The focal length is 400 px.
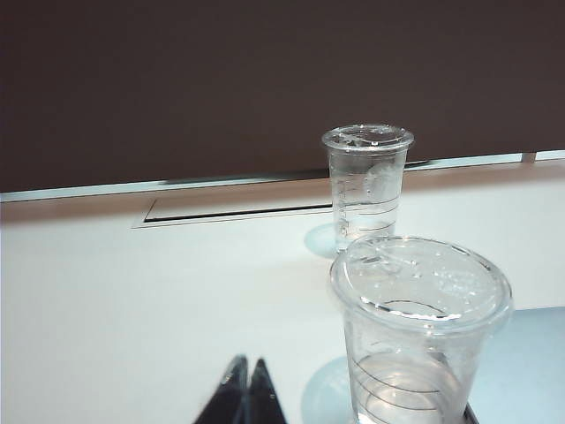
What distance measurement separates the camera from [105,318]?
0.400 meters

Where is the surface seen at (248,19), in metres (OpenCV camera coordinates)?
(-0.061, -0.282, 0.588)

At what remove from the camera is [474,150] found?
0.742 meters

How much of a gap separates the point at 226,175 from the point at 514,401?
21.46 inches

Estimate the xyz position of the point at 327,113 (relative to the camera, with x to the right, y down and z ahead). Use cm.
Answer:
(6.2, -16.7, 67.3)

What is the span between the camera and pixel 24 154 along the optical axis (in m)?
0.653

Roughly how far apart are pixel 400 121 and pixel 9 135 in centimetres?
64.0

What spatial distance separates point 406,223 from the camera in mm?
560

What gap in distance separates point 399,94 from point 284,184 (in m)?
0.248

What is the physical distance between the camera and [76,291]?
445 mm

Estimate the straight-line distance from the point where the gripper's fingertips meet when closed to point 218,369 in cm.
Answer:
25.8

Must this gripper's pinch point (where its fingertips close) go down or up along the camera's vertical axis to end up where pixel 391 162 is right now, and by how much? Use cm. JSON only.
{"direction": "up", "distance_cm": 9.0}

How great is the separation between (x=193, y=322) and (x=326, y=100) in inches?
16.87

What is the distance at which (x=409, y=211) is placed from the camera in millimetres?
594

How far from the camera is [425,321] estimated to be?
0.193 m

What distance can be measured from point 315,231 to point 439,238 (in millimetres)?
160

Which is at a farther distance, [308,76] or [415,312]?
[308,76]

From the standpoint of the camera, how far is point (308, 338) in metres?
0.360

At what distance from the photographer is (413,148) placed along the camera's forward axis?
2.388 feet

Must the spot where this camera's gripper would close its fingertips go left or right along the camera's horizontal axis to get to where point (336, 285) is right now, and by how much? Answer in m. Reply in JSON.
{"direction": "right", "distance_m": 0.035}

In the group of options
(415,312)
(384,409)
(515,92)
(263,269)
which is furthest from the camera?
(515,92)

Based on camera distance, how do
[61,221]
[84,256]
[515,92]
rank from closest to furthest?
[84,256] < [61,221] < [515,92]

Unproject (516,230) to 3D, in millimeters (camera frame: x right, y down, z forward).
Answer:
(296, 22, 526)

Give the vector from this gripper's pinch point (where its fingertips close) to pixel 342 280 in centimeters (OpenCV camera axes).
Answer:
(3.8, -0.1, 12.3)

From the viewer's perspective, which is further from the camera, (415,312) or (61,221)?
(61,221)

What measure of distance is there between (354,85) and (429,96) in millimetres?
134

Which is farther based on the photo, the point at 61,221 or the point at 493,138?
the point at 493,138
